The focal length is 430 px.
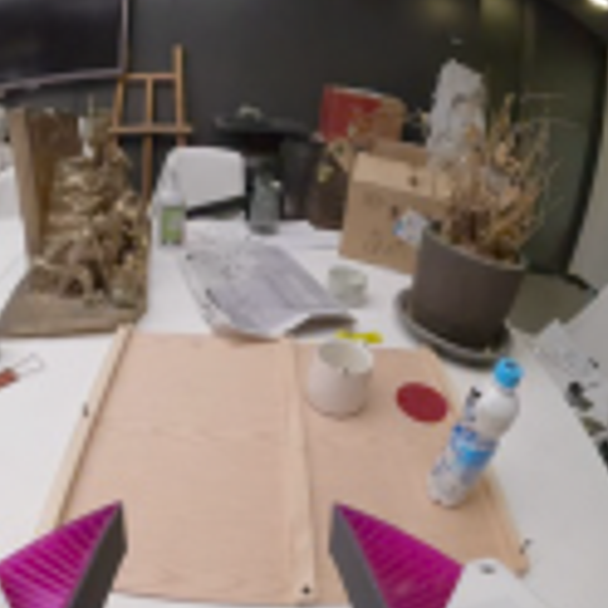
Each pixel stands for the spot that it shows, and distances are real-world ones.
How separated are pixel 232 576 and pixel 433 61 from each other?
3.058 m

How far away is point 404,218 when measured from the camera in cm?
103.9

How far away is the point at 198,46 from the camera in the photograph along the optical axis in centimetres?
217.8

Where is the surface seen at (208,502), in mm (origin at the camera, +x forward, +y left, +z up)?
(437, 103, -223)

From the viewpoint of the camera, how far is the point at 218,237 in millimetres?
1105

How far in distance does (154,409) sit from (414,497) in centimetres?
36.9

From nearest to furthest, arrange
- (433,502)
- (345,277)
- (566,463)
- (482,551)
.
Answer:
(482,551)
(433,502)
(566,463)
(345,277)

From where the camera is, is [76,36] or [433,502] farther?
[76,36]

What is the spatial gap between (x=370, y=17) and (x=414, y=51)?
0.373m

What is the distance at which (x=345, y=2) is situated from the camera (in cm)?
219.7

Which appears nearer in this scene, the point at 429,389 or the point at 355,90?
the point at 429,389

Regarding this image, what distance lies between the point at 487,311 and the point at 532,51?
10.623 ft

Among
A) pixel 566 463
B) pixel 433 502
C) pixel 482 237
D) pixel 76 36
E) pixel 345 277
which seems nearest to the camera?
pixel 433 502

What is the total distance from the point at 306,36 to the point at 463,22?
1.208m

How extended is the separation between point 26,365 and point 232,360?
341 mm

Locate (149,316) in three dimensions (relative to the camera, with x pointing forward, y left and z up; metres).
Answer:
(0.758, 0.284, -0.019)

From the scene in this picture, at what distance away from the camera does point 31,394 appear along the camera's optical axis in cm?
52.5

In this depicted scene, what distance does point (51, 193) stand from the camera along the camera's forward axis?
0.729m

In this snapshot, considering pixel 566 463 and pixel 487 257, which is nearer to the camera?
pixel 566 463

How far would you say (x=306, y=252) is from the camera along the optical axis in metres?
1.136

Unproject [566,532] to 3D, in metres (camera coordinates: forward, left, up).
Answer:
(0.458, -0.398, -0.303)

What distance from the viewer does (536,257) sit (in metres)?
3.705

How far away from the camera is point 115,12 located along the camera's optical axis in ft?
6.162
